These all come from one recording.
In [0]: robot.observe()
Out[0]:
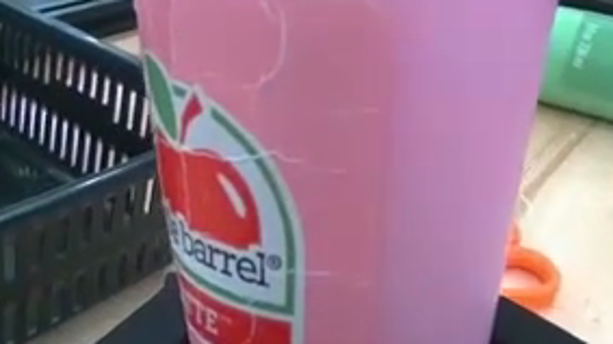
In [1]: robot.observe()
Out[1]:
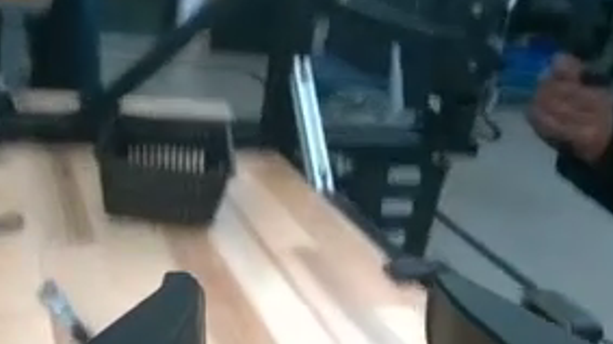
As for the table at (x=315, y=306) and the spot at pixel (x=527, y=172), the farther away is the spot at pixel (x=527, y=172).
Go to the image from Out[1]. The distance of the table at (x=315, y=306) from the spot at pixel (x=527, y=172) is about 336.9 cm.
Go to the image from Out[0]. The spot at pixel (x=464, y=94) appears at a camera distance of 6.1 cm.
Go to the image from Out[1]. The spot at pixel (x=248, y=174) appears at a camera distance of 70.5 cm.
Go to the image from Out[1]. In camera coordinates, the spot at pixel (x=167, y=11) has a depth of 381.0 cm.
